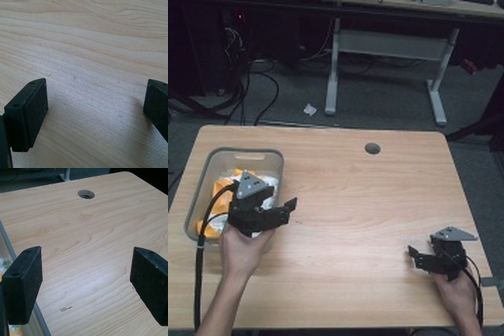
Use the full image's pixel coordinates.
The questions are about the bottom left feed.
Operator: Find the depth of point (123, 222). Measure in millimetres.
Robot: Estimated at 418 mm.
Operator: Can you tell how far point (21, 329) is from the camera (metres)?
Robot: Point (21, 329) sits about 0.196 m away.
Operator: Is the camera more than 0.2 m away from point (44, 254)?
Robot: Yep
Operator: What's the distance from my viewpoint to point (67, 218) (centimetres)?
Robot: I'd say 39.1 cm.
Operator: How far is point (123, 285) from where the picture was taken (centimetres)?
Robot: 29.9 cm or so.
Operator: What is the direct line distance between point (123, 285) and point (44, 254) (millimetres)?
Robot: About 152 mm.
